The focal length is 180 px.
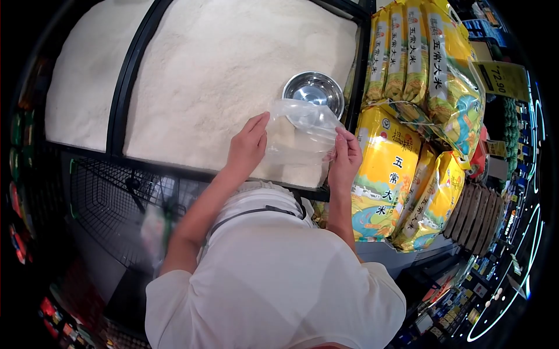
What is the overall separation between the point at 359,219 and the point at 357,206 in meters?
0.052

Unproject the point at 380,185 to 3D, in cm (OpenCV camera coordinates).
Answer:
(33.4, 1.4, 52.0)

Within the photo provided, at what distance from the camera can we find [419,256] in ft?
7.762

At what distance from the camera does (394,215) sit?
0.577 meters

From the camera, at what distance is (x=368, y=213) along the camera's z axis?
54.2 cm

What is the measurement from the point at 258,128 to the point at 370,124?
369 mm

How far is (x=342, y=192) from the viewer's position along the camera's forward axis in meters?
0.360

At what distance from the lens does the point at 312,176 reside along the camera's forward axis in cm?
66.2

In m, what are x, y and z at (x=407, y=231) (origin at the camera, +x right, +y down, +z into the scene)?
(0.539, 0.209, 0.581)

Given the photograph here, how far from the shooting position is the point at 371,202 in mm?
532

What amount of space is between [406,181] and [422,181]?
0.379ft

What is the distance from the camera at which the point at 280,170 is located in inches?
24.03

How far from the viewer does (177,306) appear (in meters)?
0.145

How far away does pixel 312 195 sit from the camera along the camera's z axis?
58.4 centimetres

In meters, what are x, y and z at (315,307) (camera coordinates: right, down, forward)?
(0.042, 0.142, 0.163)
